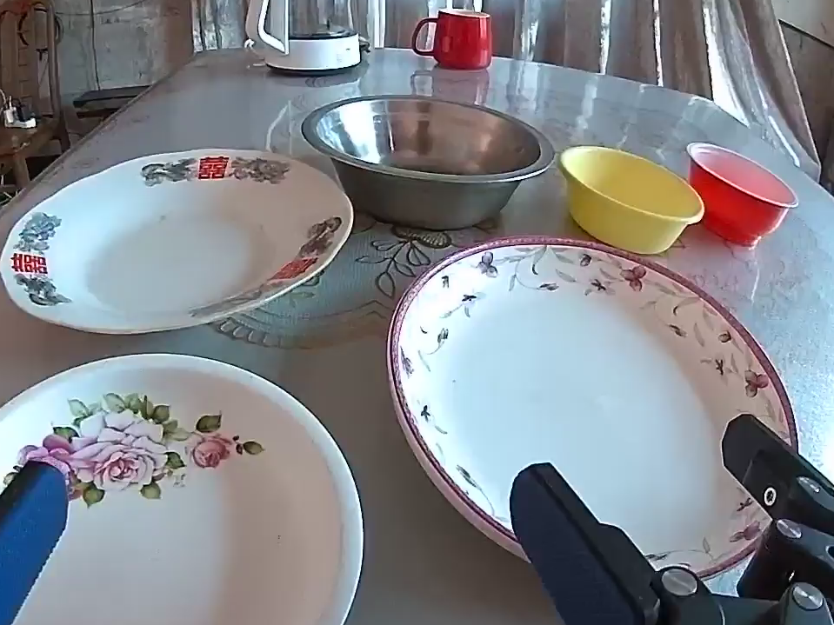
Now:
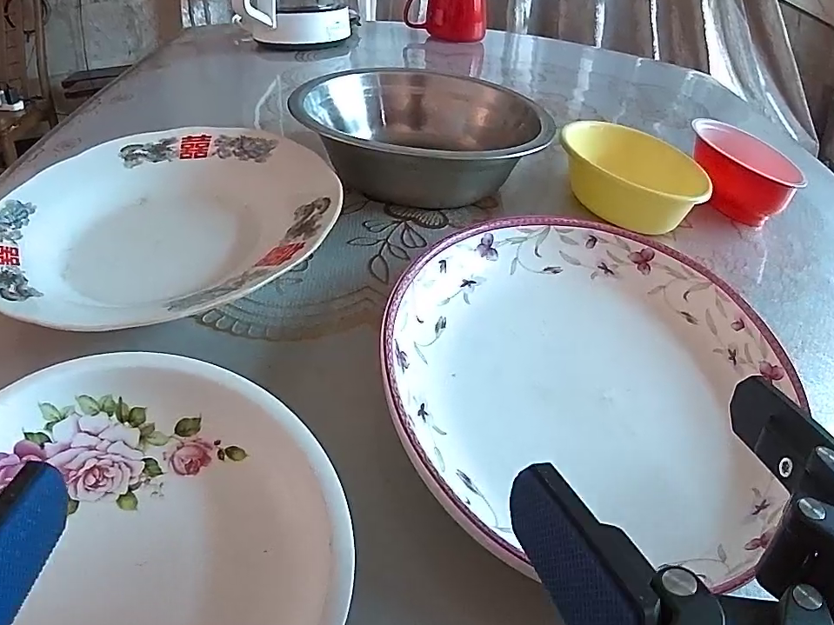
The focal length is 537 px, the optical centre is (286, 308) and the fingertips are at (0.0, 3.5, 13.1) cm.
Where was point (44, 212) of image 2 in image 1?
[69, 225]
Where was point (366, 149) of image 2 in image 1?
[375, 172]
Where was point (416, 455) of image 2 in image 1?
[420, 450]
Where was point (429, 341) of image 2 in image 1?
[432, 350]
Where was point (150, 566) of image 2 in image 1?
[170, 550]
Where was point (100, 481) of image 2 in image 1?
[125, 472]
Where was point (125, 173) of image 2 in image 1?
[146, 191]
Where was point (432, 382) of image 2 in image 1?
[435, 386]
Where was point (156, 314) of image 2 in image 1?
[178, 320]
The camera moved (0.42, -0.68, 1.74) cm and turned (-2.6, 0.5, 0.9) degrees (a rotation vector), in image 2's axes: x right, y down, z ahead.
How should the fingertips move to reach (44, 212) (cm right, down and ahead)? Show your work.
Same point in image 1: (69, 225)
Lens distortion: too large to triangulate
Depth ~ 29.3 cm
Right of the camera ~ -14.4 cm
Down from the camera ~ -5.7 cm
From the fingertips = (right, down, depth) - fingertips = (-14.4, -5.7, 29.3) - (0.0, 3.5, 13.1) = (-14.4, -9.2, 16.2) cm
Is that point where the fingertips would close? no
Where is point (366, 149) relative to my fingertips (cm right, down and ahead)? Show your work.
Same point in image 1: (375, 172)
Lens distortion: small
Without the rotation = (375, 172) rotated by (2.6, -0.5, -0.9) degrees = (369, 145)
Disparity in y = 145 - 149 = -4 px, too small to triangulate
Depth ~ 27.3 cm
Right of the camera ~ 4.2 cm
Down from the camera ~ -8.4 cm
From the fingertips = (right, down, depth) - fingertips = (4.2, -8.4, 27.3) - (0.0, 3.5, 13.1) = (4.2, -11.9, 14.2) cm
Is that point where the fingertips would close? no
